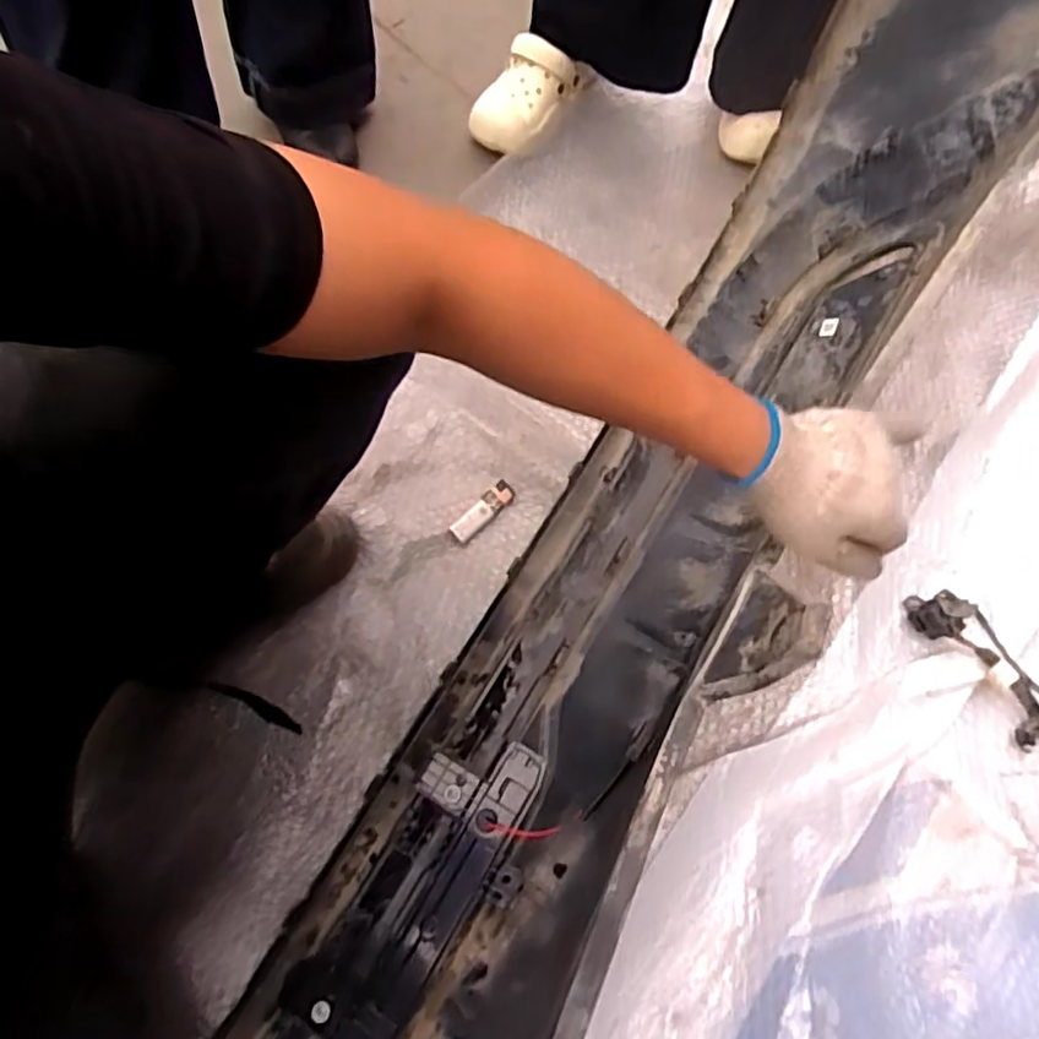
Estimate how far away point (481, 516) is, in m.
0.734
